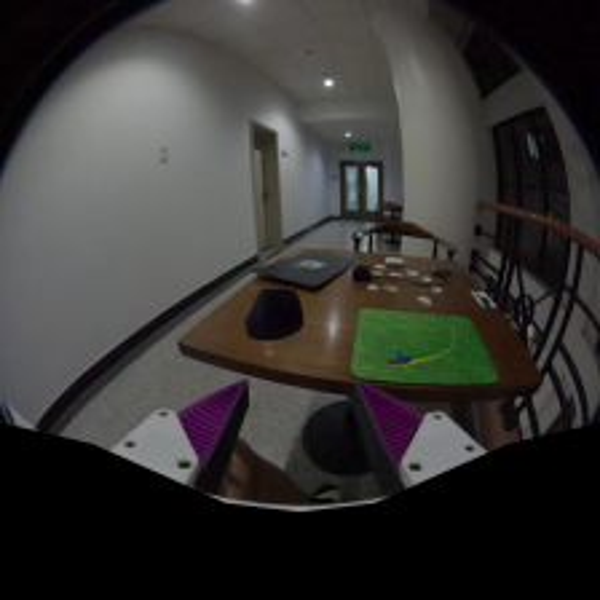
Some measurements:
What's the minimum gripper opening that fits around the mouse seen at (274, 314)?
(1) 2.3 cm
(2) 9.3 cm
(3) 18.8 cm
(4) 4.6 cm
2
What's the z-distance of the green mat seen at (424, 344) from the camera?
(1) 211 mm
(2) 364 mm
2
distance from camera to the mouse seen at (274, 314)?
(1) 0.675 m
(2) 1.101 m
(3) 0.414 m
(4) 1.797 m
3
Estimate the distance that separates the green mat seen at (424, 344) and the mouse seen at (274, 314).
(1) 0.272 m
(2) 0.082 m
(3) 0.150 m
1
